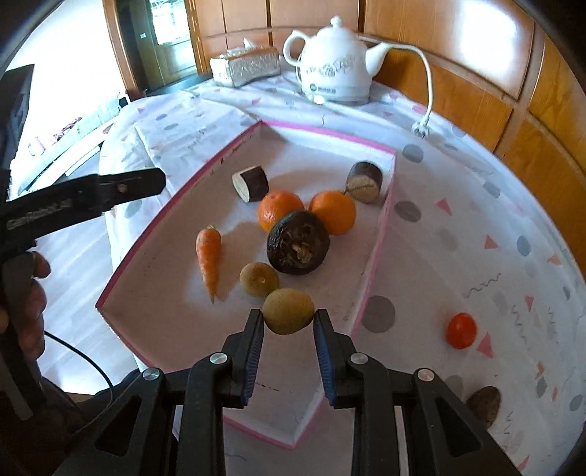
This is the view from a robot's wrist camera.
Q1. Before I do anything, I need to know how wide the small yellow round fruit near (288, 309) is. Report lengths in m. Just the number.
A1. 0.026

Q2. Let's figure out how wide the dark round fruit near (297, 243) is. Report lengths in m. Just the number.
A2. 0.046

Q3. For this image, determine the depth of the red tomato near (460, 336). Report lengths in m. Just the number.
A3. 0.132

